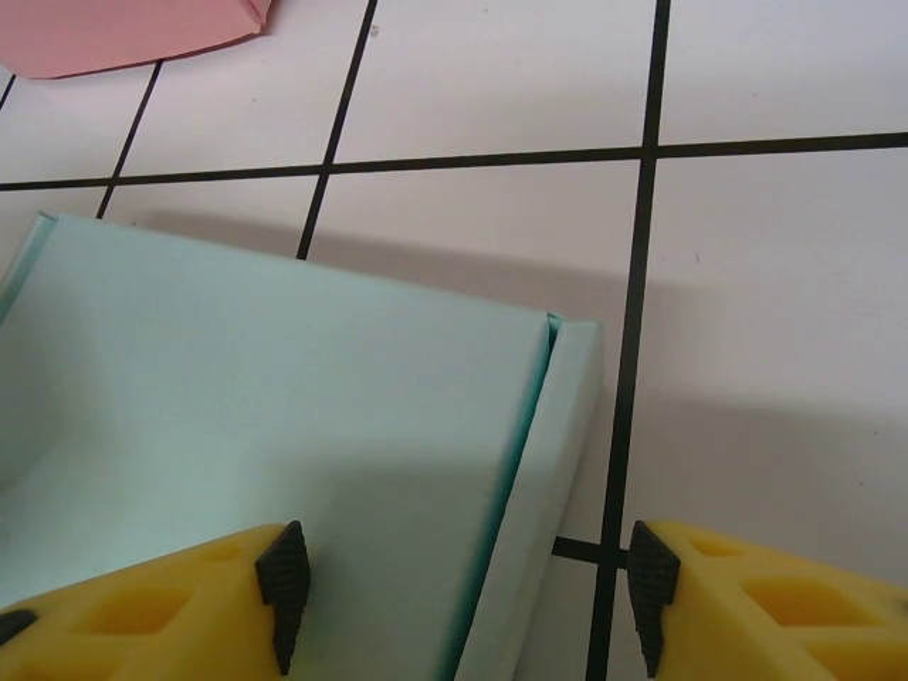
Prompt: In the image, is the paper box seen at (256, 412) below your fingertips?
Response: no

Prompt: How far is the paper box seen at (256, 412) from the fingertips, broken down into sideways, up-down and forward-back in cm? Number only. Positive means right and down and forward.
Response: -4.0, -1.3, 2.3

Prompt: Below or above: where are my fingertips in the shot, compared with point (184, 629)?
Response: above

